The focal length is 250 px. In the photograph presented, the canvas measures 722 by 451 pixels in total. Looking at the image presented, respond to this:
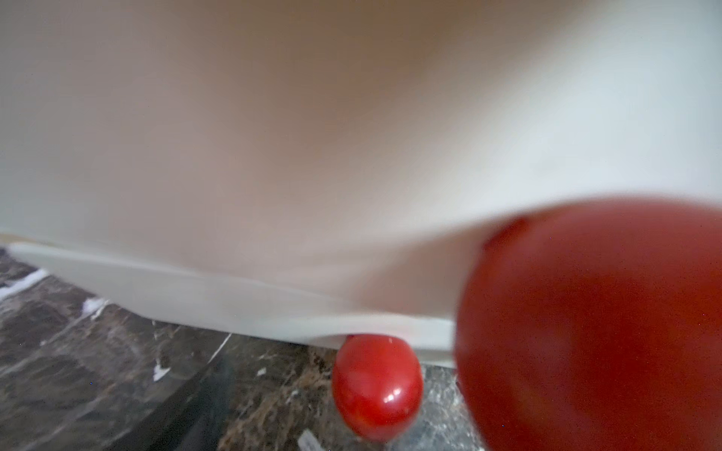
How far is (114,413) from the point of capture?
0.306 feet

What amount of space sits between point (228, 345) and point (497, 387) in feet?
0.338

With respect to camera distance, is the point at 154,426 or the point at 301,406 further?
the point at 301,406

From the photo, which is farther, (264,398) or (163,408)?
(264,398)

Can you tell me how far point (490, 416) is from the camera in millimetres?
74

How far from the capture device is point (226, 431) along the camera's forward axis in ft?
0.321

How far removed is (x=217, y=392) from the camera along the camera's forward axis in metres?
0.084

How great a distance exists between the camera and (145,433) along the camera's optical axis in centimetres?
6.0

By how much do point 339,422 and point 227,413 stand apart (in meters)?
0.046

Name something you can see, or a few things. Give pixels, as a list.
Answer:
- bottom knob [377,387]

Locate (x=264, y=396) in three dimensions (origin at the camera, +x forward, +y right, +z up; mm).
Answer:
(106, -37, -67)

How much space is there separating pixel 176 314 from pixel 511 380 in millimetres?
122

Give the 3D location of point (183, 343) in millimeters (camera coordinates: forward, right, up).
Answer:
(107, -72, -47)

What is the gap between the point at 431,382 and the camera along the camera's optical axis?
0.128 metres

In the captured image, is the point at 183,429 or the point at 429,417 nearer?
the point at 183,429

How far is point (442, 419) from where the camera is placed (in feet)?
0.399

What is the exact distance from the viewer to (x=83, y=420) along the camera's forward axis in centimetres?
9.0
